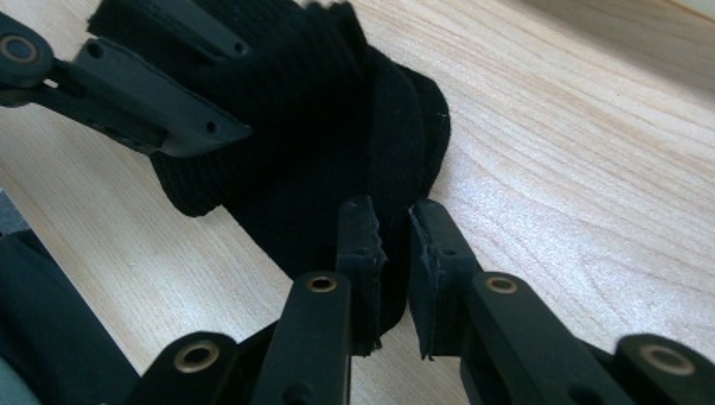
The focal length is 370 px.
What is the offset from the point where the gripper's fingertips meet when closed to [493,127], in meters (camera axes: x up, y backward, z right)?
(0.033, -0.015, 0.039)

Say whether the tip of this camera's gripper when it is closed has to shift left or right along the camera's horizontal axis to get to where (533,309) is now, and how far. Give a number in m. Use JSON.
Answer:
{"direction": "right", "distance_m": 0.020}

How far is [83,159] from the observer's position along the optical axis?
17.1cm

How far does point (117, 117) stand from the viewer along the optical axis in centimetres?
8.1

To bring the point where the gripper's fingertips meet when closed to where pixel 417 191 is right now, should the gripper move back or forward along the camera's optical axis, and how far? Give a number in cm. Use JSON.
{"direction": "back", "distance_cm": 1.9}

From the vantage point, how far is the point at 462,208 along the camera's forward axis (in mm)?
124

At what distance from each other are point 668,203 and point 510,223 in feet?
0.149

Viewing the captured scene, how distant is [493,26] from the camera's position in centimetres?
13.5

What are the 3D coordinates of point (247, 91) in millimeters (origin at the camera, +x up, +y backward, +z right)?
(26, -87, -26)

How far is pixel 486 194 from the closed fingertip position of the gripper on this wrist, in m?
0.037

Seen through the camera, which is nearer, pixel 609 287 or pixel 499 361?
pixel 499 361

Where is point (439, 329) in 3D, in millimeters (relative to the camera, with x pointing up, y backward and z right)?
(-26, -73, 16)

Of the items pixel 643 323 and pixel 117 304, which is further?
pixel 117 304

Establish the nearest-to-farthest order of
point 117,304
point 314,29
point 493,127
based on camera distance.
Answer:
point 314,29 < point 493,127 < point 117,304

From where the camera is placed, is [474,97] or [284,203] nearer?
[284,203]

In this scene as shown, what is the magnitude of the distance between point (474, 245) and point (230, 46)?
9.2cm

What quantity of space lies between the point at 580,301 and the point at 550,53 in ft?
0.276

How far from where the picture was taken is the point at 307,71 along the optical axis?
8.7 centimetres

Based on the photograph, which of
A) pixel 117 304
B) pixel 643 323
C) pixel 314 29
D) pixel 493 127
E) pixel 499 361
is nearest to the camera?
pixel 499 361

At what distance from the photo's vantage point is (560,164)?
119mm

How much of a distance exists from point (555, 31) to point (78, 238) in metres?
0.211

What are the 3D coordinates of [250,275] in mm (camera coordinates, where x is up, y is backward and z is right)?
(-28, -137, -40)

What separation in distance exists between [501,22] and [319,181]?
9.3cm

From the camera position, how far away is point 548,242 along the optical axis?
11.5 centimetres

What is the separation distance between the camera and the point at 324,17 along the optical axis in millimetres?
82

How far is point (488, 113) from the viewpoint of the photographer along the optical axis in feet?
0.422
